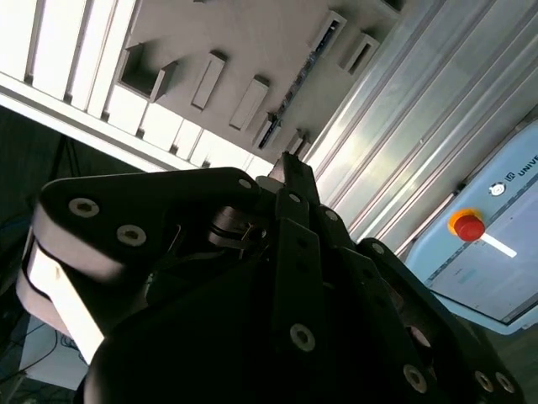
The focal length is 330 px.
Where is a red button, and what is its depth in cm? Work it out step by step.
Position in the image: (469, 227)
Edges: (459, 218), (479, 238)
Apparent size = √((479 − 459)² + (238 − 218)²) = 28 px
True size ≈ 3.0 cm
Depth = focal length × true size ÷ apparent size = 330 × 3.0 ÷ 28 = 35.4 cm
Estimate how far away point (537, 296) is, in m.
0.44
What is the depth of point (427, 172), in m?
0.39
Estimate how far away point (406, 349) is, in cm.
7.4
